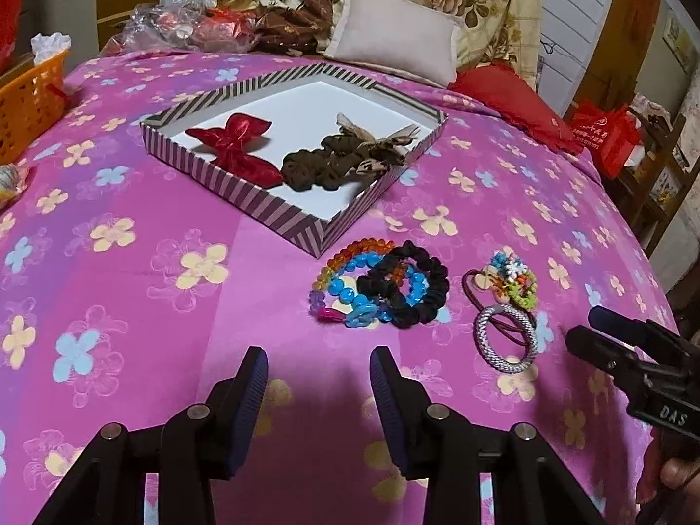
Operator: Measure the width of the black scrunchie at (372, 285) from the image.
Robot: 5.2cm.
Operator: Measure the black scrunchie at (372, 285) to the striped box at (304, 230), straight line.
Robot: 5.7cm.
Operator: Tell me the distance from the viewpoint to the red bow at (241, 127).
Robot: 26.2cm.
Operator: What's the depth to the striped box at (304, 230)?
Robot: 19.6cm.
